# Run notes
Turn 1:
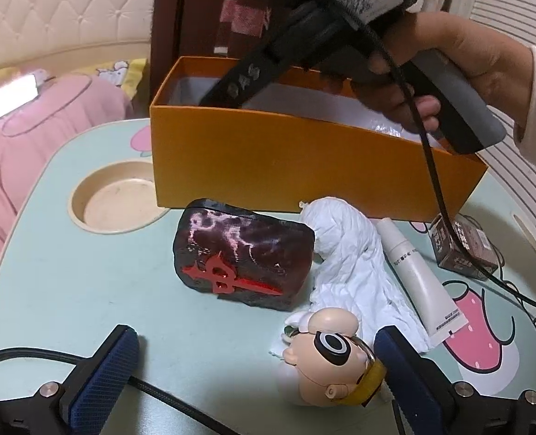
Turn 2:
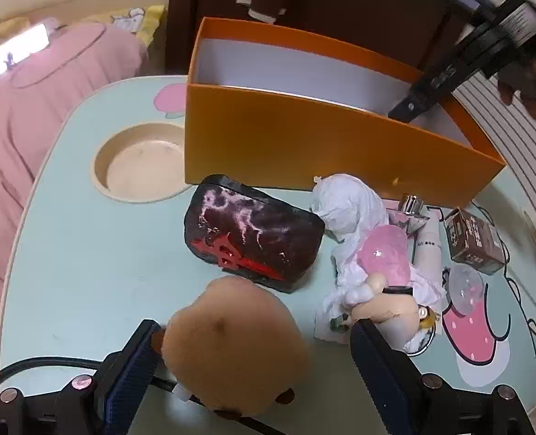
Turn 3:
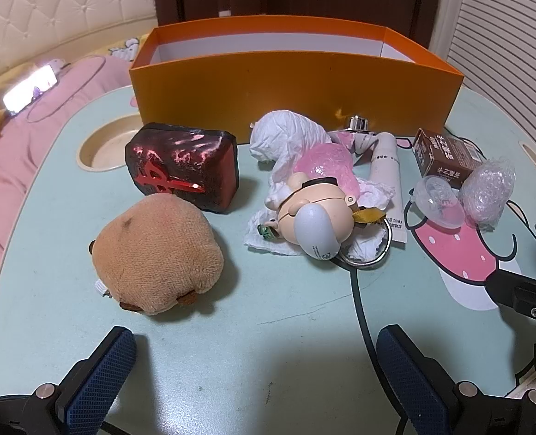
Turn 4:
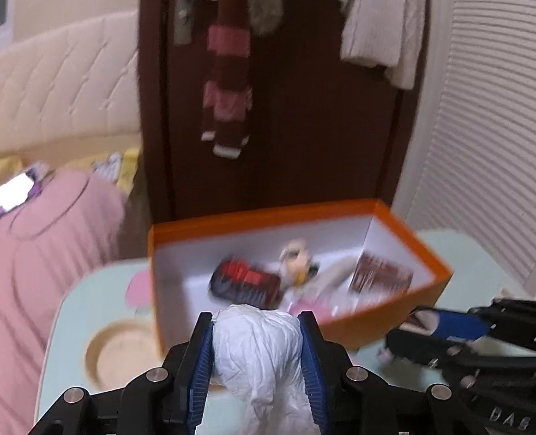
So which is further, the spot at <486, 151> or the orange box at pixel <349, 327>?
The spot at <486, 151> is the more distant one.

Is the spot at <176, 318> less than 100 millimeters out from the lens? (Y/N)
N

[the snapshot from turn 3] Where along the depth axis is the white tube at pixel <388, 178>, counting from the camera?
Maybe 150 millimeters.

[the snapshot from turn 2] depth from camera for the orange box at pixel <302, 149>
145 millimeters or so.

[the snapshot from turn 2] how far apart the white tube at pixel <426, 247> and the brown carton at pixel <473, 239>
It comes to 52 millimeters.

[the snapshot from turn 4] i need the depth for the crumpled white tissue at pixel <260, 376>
Its depth is about 80 millimeters.

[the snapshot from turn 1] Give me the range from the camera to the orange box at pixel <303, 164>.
About 149 millimeters.

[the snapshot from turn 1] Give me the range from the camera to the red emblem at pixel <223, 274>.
It's 112 millimeters away.

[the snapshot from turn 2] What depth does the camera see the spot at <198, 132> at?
Looks like 131 millimeters.

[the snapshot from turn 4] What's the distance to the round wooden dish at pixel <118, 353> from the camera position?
About 197 millimeters from the camera.

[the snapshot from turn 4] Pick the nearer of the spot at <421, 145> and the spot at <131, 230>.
The spot at <131, 230>.

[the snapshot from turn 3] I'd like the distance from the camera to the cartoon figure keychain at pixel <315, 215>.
Maybe 107 millimeters.

